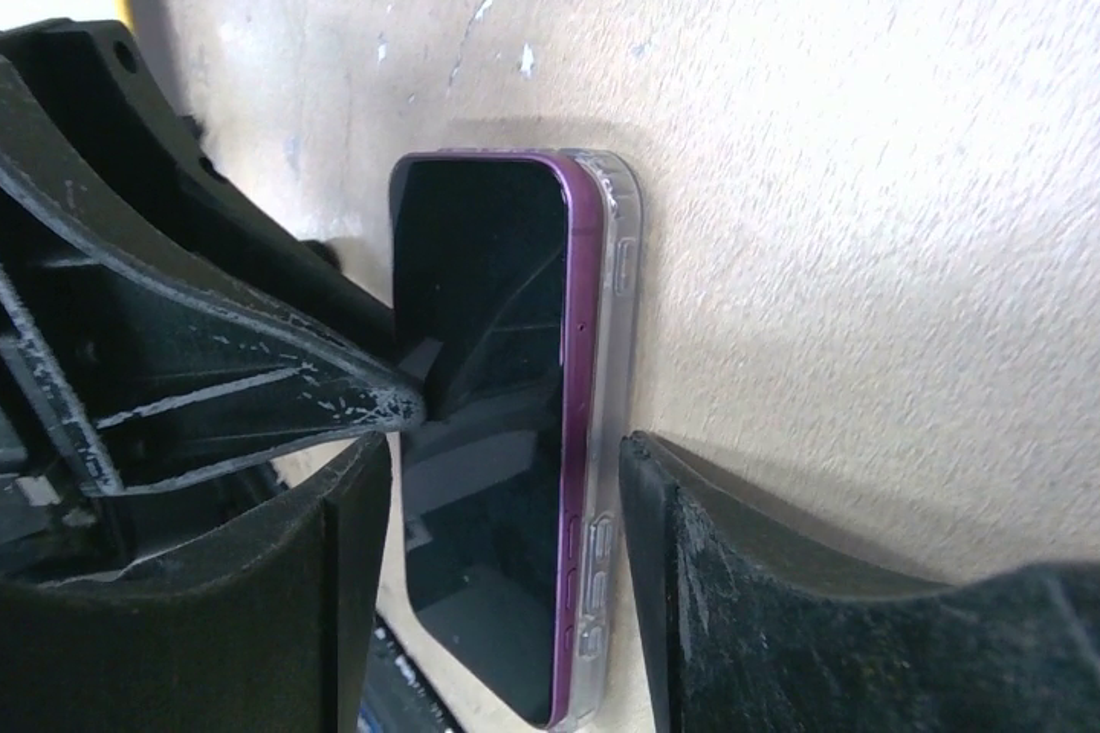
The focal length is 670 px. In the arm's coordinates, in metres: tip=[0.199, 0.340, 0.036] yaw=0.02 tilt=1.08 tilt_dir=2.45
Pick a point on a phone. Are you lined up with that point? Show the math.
Phone: at (515, 220)
Spot straight below the gripper: (522, 440)
Error right in the image ~ -0.001 m
Error up in the image ~ 0.049 m
Image right, in the arm's axes = (cos(yaw), sin(yaw)) = (cos(0.02), sin(0.02)) = (1.000, 0.020)
Image up, in the arm's axes = (-sin(yaw), cos(yaw)) = (-0.020, 1.000)
Move = error right * image right + error up * image up = -0.001 * (1.000, 0.020) + 0.049 * (-0.020, 1.000) = (-0.002, 0.049) m
New position = tip + move = (0.199, 0.340) + (-0.002, 0.049) = (0.197, 0.389) m
Distance to move = sqrt((-0.002)**2 + 0.049**2) = 0.049 m
Lined up (within 0.02 m)? 0.049 >= 0.02, so no
